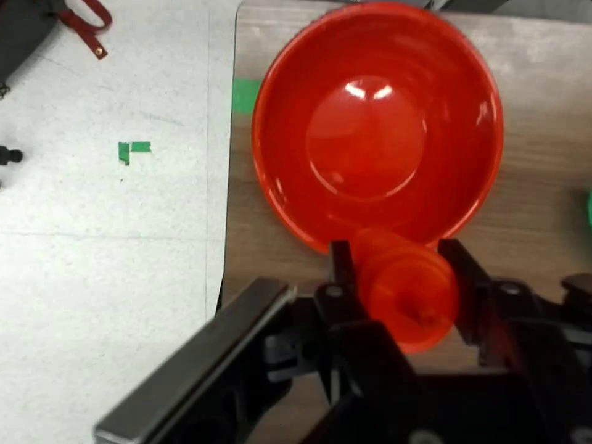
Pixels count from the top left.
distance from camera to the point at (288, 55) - 0.28 metres
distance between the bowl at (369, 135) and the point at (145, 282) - 0.86 metres
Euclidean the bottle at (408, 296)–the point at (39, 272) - 1.12 metres
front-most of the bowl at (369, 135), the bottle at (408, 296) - the bottle
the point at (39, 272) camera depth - 1.06 metres
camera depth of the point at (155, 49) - 0.99 metres
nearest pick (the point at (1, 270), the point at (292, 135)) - the point at (292, 135)
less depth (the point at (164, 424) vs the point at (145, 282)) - the point at (164, 424)
